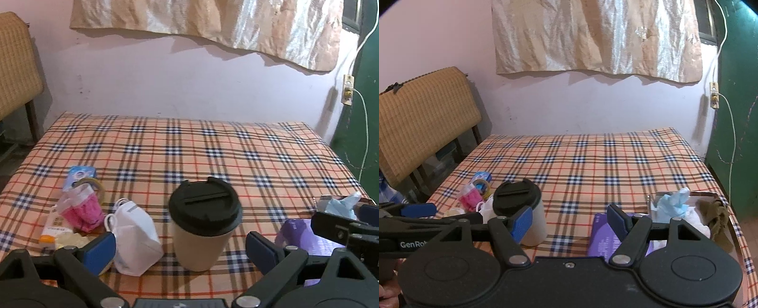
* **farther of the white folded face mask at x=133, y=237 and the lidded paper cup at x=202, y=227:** white folded face mask
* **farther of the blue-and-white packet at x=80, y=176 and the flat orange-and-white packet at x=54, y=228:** blue-and-white packet
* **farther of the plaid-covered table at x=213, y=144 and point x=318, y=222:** plaid-covered table at x=213, y=144
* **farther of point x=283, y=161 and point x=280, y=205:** point x=283, y=161
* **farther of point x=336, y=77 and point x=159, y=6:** point x=336, y=77
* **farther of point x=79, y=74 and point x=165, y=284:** point x=79, y=74
